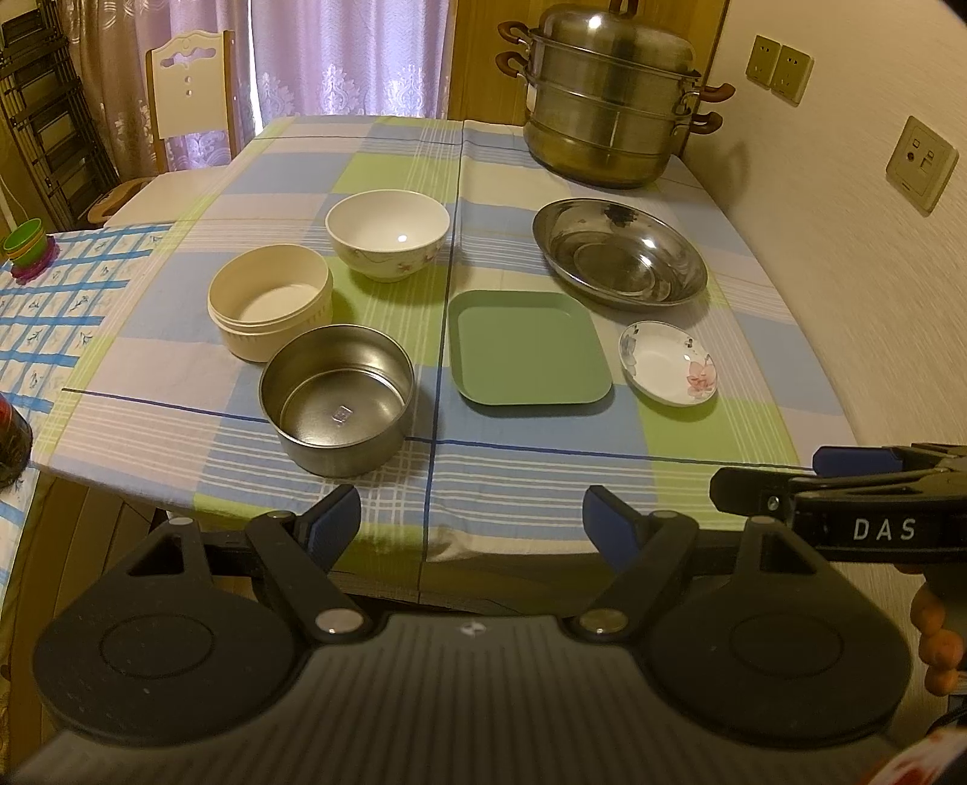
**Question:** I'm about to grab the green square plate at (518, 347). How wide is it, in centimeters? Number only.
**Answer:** 14.5

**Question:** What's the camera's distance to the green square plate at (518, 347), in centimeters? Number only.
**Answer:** 41.6

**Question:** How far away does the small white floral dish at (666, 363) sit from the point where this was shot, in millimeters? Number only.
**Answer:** 420

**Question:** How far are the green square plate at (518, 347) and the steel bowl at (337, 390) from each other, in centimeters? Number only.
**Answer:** 16.8

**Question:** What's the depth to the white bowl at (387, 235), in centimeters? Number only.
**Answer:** 47.1

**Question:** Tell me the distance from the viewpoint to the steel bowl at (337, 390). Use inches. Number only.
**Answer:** 14.2

